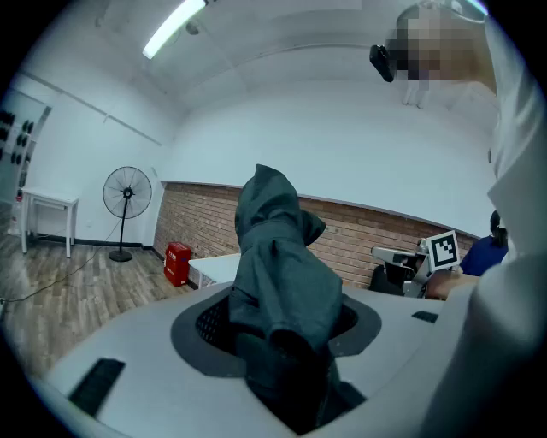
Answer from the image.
(1) how far away is pixel (207, 104) from the camera in this shot
(in m) Roughly is fine. Return JSON.
Solution: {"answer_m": 1.9}
(2) Need the closer of pixel (176, 166) and pixel (335, 103) to the camera. Return JSON.
Solution: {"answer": "pixel (335, 103)"}
(3) Pixel (207, 104) from pixel (337, 268), distance, in m? Roughly is fine. Return JSON.
Solution: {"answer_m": 3.4}
(4) Quick one: depth of pixel (190, 168), in m? Roughly is fine. Return JSON.
Solution: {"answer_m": 1.6}
(5) camera to pixel (187, 254) distance pls
(in m) Roughly is fine. Return JSON.
Solution: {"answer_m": 1.5}
(6) What's the distance between pixel (176, 166) and pixel (187, 254), in m? Roughly is fine. Return JSON.
Solution: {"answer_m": 1.5}
